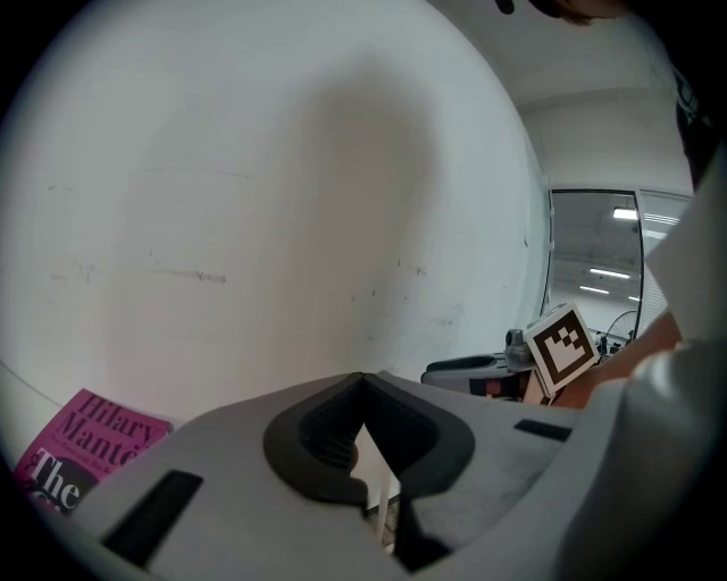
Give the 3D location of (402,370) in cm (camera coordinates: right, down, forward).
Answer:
(7.1, 14.7, 29.3)

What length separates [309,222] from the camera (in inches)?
6.79

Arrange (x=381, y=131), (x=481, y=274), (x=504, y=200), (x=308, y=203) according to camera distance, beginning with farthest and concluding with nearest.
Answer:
(x=504, y=200)
(x=481, y=274)
(x=381, y=131)
(x=308, y=203)

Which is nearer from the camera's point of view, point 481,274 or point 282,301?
point 282,301

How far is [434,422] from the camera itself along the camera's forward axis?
0.055 metres

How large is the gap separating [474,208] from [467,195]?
0.039 meters

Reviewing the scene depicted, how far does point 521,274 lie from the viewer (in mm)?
663

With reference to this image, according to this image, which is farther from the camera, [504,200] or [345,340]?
[504,200]

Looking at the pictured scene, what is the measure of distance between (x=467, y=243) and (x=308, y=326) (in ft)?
1.160

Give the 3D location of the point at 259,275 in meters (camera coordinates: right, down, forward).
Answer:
(-0.105, -0.015, 0.157)

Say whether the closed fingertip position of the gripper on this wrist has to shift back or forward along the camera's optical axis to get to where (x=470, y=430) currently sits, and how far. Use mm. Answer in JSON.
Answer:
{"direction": "back", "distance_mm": 64}

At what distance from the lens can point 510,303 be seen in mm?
609

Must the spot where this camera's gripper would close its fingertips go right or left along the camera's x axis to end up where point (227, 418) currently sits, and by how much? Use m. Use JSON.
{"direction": "left", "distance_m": 0.064}

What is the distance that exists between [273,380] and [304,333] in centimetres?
7.3

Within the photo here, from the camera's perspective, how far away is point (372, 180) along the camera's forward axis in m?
0.199

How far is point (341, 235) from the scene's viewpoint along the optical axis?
193 mm

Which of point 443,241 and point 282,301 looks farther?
point 443,241

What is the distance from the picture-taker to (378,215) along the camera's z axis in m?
0.213

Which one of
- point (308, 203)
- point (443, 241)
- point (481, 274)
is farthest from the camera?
point (481, 274)

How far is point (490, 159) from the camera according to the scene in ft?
1.194

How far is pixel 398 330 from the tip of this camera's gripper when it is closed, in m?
0.164

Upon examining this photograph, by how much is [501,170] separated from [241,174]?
712 millimetres

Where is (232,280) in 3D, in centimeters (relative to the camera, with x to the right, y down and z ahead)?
(-12.8, -0.9, 14.4)

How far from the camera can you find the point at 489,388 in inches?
5.69

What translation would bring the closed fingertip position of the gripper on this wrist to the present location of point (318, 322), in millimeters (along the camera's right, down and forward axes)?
(-61, -15, 88)

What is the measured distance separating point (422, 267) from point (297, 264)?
19.1 cm
